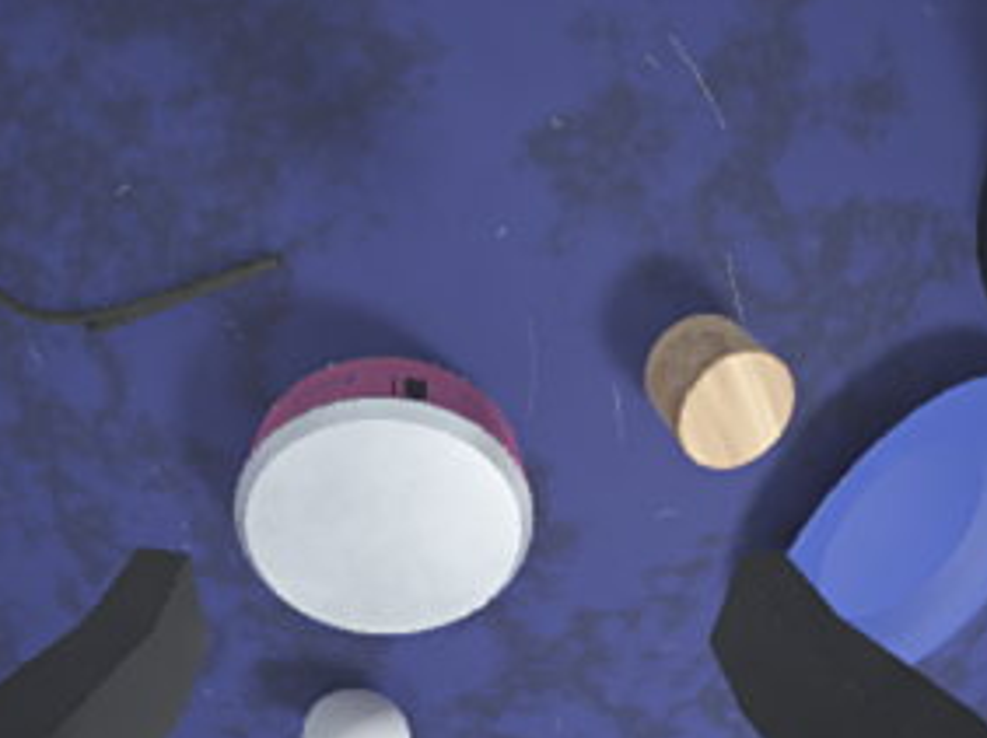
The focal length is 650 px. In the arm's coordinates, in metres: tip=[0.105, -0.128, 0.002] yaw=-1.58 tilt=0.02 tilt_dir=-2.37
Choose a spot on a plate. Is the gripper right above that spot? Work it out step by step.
Plate: at (936, 515)
Going straight down, the gripper lands at: (450, 436)
Offset right in the image ≈ 0.226 m
Offset up in the image ≈ -0.069 m
Image right, in the arm's axes = (cos(yaw), sin(yaw)) = (cos(-1.58), sin(-1.58)) = (-0.009, -1.000)
Image up, in the arm's axes = (-sin(yaw), cos(yaw)) = (1.000, -0.009)
Move = offset right × image right + offset up × image up = 0.226 × (-0.009, -1.000) + (-0.069) × (1.000, -0.009) = (-0.071, -0.225) m
Target = tip + move = (0.105, -0.128) + (-0.071, -0.225) = (0.034, -0.353) m
Length of the move = √((-0.071)² + (-0.225)²) = 0.236 m
Lined up (within 0.02 m)? 0.236 ≥ 0.02, so no
